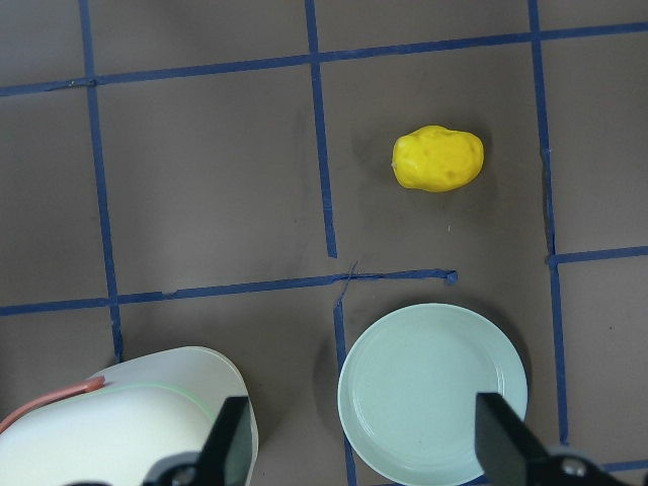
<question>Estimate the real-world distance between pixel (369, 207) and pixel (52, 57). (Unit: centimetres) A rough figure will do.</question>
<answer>about 38cm</answer>
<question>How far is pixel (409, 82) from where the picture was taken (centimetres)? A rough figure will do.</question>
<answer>about 50cm</answer>
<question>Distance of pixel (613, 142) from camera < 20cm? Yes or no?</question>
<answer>no</answer>
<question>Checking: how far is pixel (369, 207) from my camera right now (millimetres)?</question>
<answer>about 512mm</answer>
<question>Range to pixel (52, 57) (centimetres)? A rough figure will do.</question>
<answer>about 51cm</answer>
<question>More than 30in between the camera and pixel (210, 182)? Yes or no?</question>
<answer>no</answer>
